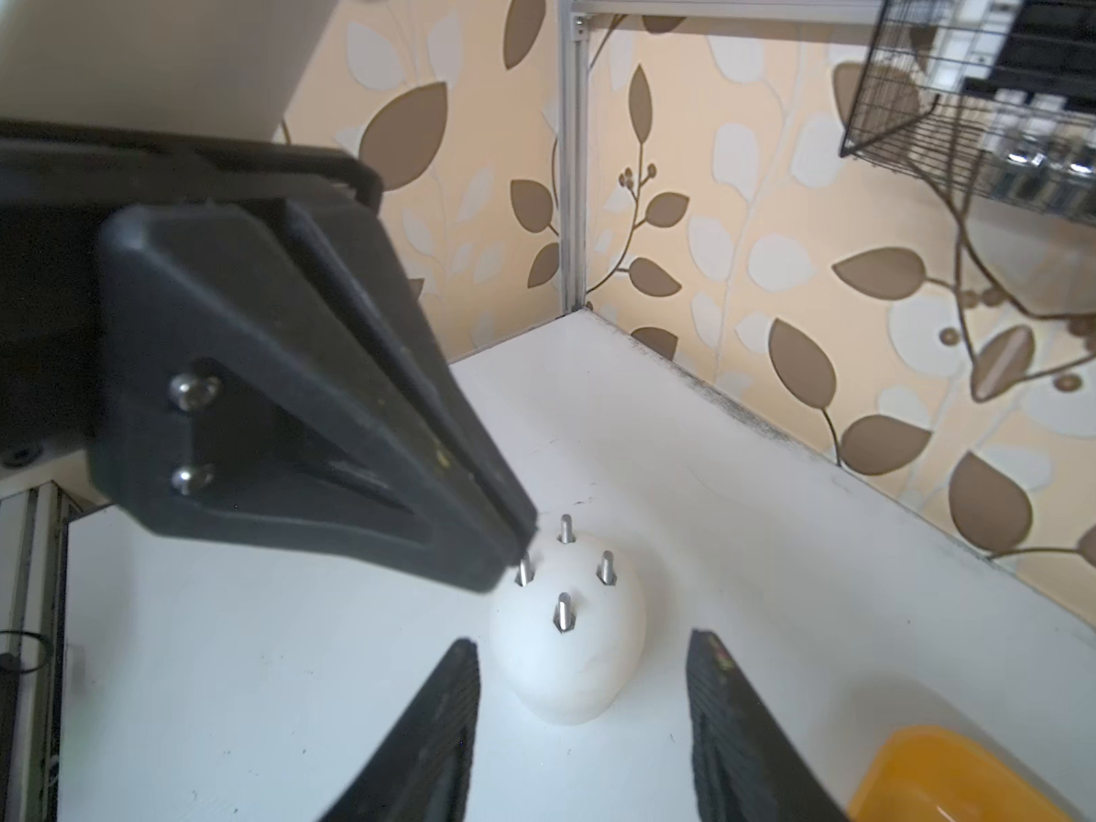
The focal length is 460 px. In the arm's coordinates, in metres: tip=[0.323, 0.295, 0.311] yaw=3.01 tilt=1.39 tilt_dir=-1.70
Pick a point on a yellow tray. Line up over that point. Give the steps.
Yellow tray: pixel (933, 777)
Spot straight below the gripper: below the image
Gap right in the image ≈ 0.242 m
Gap up in the image ≈ 0.064 m
Image right, in the arm's axes = (cos(yaw), sin(yaw)) = (cos(3.01), sin(3.01)) = (-0.991, 0.131)
Image up, in the arm's axes = (-sin(yaw), cos(yaw)) = (-0.131, -0.991)
Move = gap right · image right + gap up · image up = 0.242 · (-0.991, 0.131) + 0.064 · (-0.131, -0.991) = (-0.248, -0.032) m
New position = tip + move = (0.323, 0.295) + (-0.248, -0.032) = (0.075, 0.263) m
Distance to move = √((-0.248)² + (-0.032)²) = 0.250 m
Lined up before moving (within 0.02 m)? 0.250 ≥ 0.02, so no
